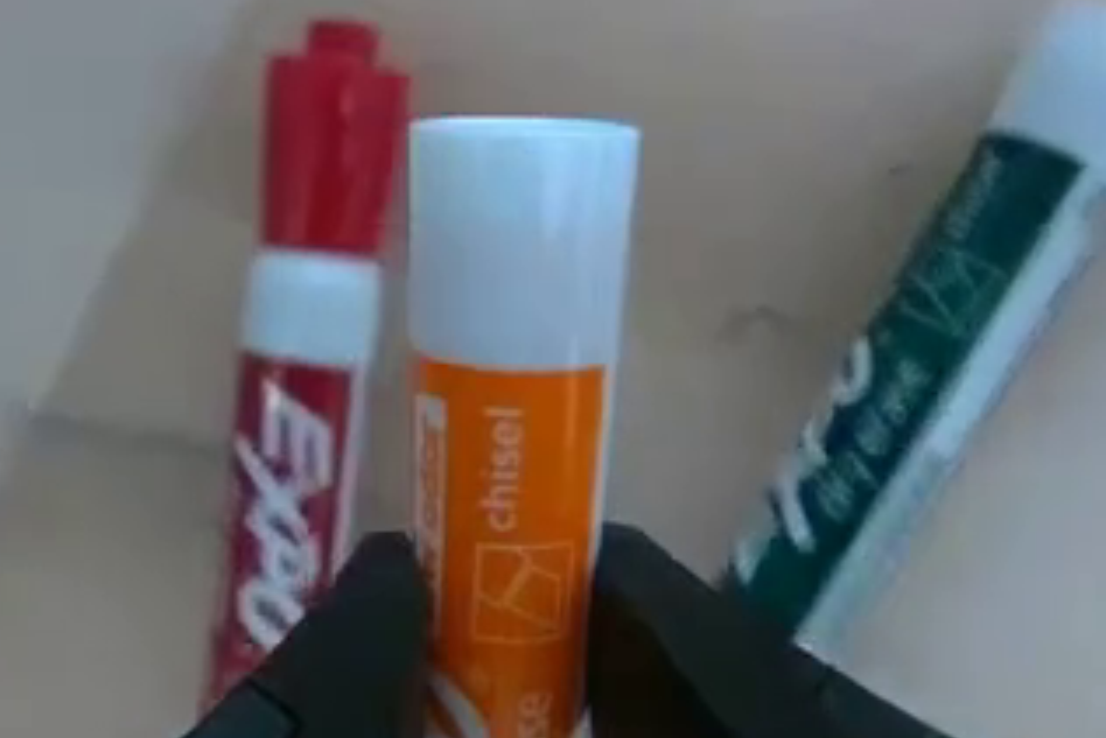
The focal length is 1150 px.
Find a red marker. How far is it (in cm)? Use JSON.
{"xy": [330, 92], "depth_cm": 14.0}
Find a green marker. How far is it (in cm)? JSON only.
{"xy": [1100, 85], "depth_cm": 13.0}
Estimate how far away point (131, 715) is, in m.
0.168
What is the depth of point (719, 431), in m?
0.153
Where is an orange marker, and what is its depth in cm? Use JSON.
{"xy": [526, 180], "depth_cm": 8.7}
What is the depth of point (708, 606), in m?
0.090
